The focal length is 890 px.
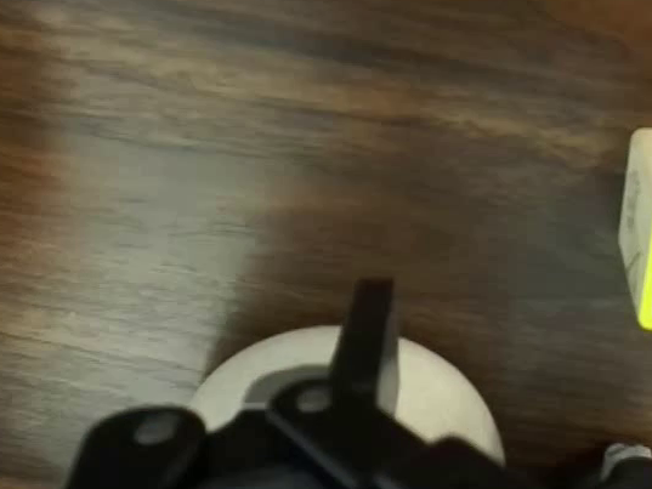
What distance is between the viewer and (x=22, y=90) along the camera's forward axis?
0.629 ft

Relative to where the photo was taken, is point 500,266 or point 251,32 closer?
point 251,32

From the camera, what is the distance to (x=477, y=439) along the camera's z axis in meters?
0.200

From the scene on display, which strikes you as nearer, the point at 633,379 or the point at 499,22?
the point at 499,22

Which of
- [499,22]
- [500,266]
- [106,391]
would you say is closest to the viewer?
[499,22]

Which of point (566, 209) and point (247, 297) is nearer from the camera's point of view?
point (566, 209)

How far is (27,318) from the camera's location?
8.84 inches

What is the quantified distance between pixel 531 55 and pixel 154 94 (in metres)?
0.077

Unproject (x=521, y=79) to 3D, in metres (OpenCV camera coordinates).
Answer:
(0.039, -0.033, 0.173)

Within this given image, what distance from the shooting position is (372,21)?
17.2 cm

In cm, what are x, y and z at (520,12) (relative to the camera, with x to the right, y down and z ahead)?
(3.7, -4.5, 16.6)

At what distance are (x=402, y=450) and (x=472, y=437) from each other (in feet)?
0.338

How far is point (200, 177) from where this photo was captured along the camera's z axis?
0.196 metres

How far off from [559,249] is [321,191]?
0.177 feet

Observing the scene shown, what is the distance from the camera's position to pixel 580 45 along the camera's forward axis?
6.59 inches

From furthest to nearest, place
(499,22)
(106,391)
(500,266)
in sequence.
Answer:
(106,391), (500,266), (499,22)

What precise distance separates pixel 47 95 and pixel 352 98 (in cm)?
6.2

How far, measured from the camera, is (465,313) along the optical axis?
20.6 centimetres

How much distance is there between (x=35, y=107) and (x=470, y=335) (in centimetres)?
10.6

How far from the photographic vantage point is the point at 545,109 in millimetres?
176

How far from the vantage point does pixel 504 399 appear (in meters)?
0.218

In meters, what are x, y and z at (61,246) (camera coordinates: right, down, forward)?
(-0.058, 0.000, 0.212)

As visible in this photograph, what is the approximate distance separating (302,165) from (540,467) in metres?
0.103
